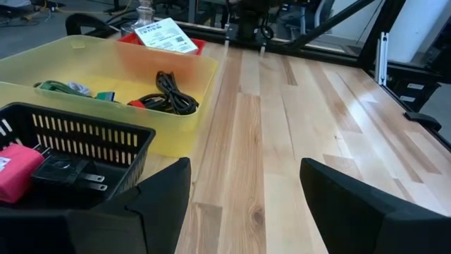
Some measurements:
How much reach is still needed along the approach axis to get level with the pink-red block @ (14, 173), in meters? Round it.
0.07m
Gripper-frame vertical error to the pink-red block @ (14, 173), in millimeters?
Down: 47mm
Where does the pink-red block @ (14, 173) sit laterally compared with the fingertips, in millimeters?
Left: 193mm
